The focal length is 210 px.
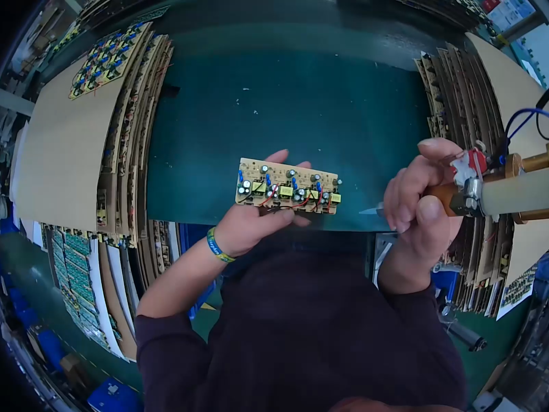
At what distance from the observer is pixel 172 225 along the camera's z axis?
0.775 m

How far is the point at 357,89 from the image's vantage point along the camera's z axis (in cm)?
32.4

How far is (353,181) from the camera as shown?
33.3cm

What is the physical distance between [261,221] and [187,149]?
7.91 inches

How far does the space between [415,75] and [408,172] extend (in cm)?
37.1

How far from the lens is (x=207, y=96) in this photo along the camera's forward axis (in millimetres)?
337

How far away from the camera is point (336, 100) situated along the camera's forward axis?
0.327m

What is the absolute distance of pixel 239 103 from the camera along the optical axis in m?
0.338

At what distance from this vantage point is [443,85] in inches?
9.41

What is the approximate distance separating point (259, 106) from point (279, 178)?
0.154 meters

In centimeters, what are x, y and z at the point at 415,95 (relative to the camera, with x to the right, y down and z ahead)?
(28.2, -22.7, 31.6)

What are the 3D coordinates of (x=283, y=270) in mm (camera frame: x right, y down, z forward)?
(15, 118, 377)

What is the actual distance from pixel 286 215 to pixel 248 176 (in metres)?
0.069

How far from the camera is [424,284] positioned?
258 mm

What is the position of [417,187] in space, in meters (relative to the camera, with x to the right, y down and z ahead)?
(0.105, -0.014, 0.131)

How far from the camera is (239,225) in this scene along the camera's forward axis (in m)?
0.263
